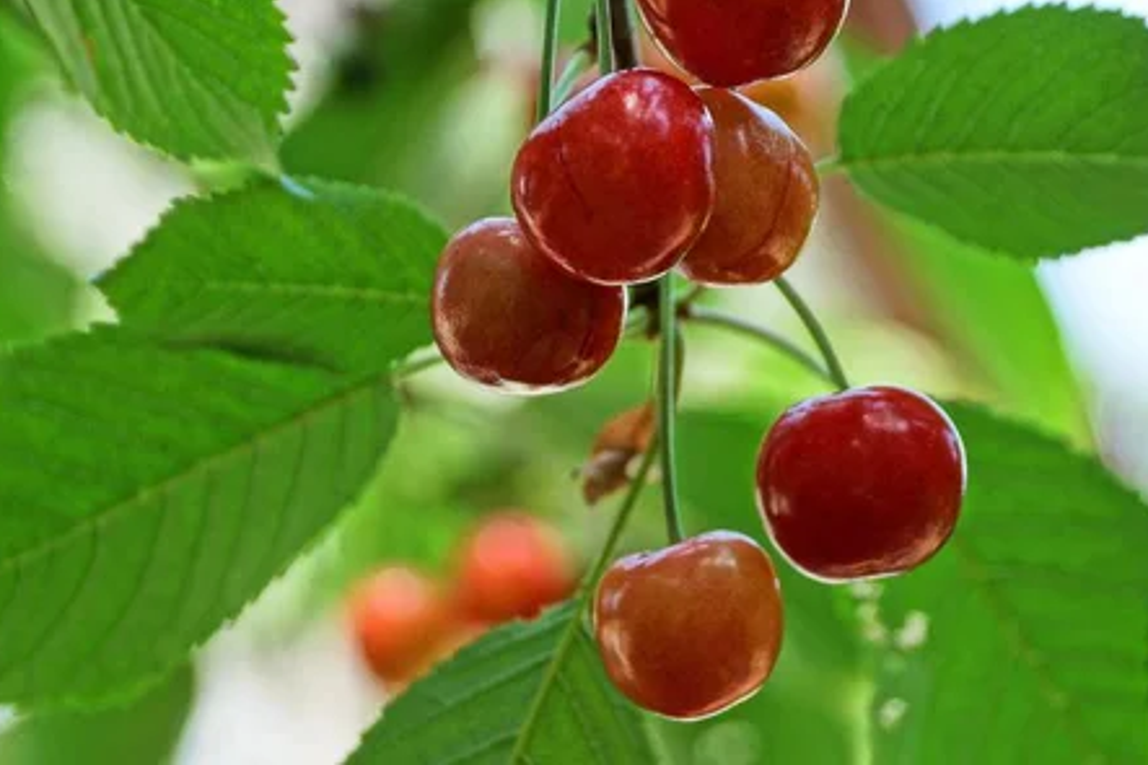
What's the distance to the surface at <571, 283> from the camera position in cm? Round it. Around 27 cm
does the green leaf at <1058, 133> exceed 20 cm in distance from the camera Yep
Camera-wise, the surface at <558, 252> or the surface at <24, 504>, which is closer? The surface at <558, 252>
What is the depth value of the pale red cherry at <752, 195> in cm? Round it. Around 27 cm
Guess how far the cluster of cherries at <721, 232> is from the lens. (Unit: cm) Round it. Around 27 cm
